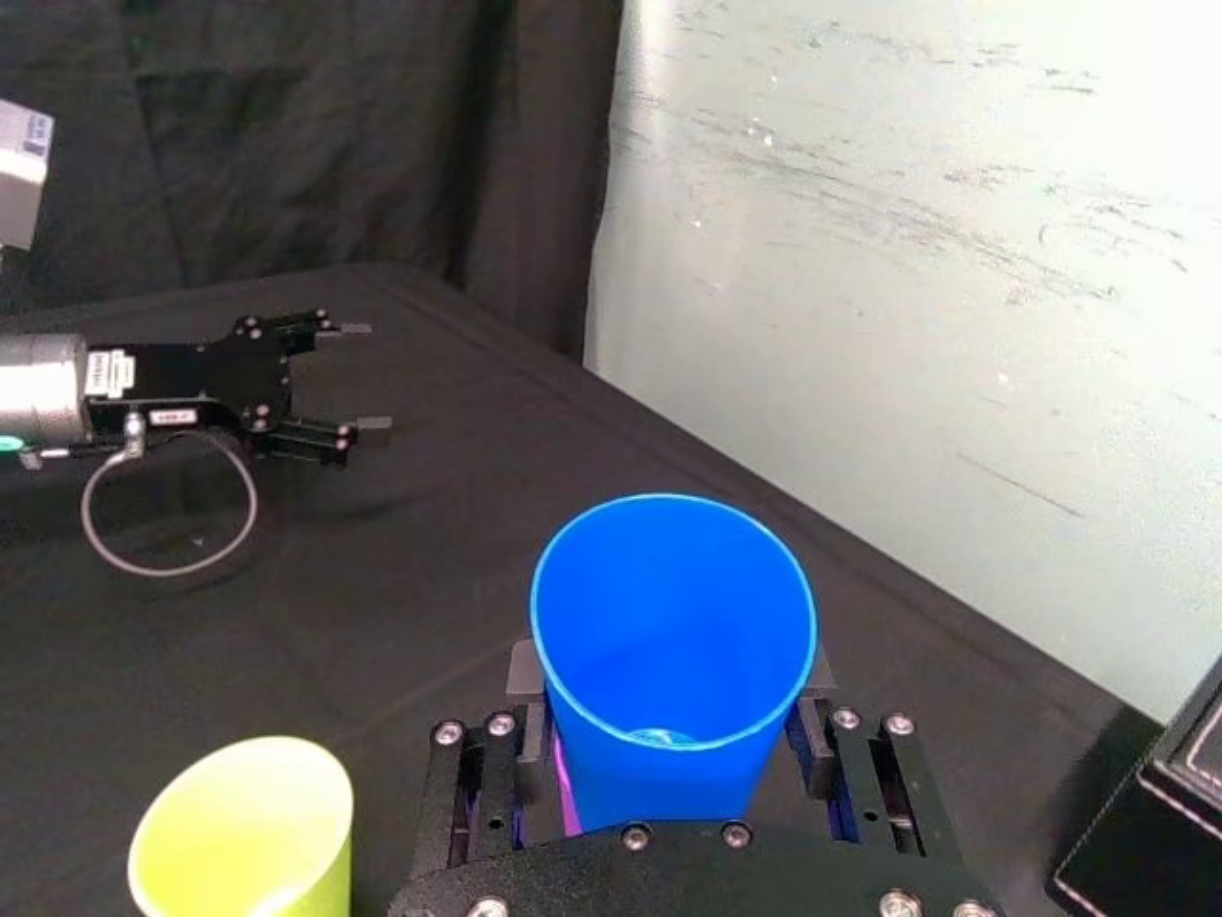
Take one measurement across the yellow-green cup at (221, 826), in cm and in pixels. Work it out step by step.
Actual size ≈ 6.4 cm
Edge pixels: (138, 826), (352, 826)
Size in the image = 352 - 138 = 214 px
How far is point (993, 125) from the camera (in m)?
0.62
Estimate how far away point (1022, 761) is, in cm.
38.3
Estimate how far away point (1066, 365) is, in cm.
63.0
